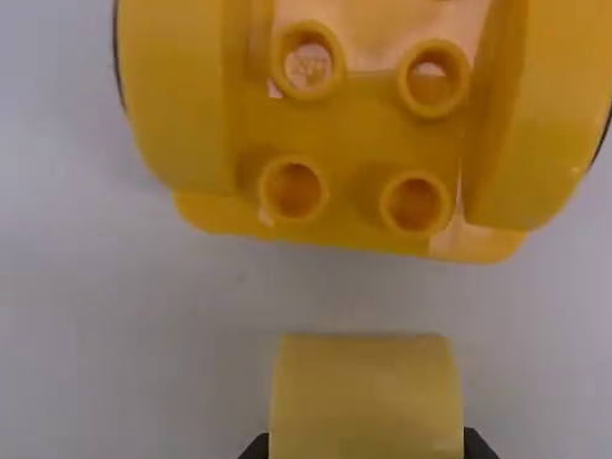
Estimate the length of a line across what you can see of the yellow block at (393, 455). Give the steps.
True span ≈ 3.1 cm
Edge pixels: (268, 455), (463, 455)
Span in the image = 463 - 268 = 195 px
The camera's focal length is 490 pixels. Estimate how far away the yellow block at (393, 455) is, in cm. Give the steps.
Depth = focal length × true span / span in the image = 490 × 3.1 / 195 = 7.8 cm
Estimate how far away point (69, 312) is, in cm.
9.3
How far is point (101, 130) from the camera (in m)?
0.09
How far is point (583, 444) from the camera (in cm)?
10.5
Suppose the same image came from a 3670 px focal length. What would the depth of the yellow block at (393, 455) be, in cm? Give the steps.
Depth = focal length × true span / span in the image = 3670 × 3.1 / 195 = 58.3 cm
